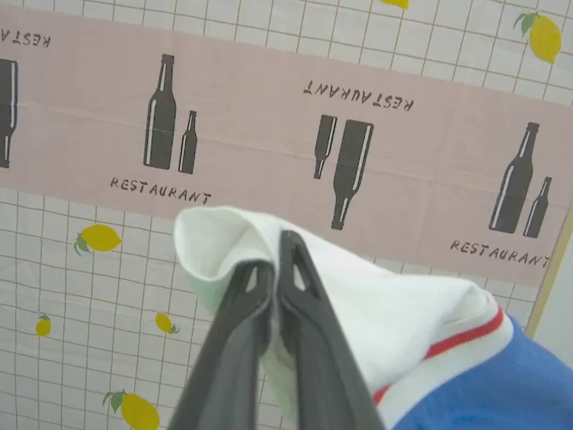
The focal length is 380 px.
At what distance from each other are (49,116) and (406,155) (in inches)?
23.24

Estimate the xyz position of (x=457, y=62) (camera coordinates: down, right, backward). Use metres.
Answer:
(-0.238, 0.265, -0.591)

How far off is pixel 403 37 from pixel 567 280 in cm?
68.5

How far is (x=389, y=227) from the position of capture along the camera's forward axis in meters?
0.642

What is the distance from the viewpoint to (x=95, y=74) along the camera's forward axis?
1.880 feet

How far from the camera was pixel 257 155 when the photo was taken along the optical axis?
1.999 feet

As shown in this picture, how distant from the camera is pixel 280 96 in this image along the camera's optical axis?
23.28 inches

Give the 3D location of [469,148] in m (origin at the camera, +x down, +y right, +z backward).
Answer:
(-0.109, 0.296, -0.619)

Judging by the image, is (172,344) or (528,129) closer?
(528,129)

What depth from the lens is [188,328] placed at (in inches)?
26.48

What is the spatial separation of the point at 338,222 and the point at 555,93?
0.396m

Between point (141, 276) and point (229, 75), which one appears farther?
point (141, 276)

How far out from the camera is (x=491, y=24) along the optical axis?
58.0 cm

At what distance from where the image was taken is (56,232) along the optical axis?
0.628 m

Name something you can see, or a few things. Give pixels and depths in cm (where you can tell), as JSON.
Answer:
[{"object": "backdrop", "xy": [25, 275], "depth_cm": 64.5}, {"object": "garment", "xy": [506, 421]}]

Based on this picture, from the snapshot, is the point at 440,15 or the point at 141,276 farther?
the point at 141,276

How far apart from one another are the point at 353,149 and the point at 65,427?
2.600 feet

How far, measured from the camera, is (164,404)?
70.6 centimetres
